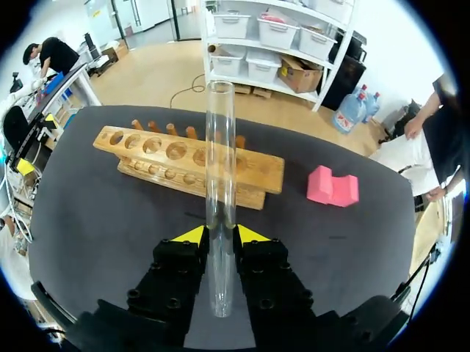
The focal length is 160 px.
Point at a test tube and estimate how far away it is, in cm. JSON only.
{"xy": [219, 169], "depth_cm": 10.7}
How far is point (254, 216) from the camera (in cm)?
20.4
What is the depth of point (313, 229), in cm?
19.4
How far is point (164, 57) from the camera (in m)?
1.943
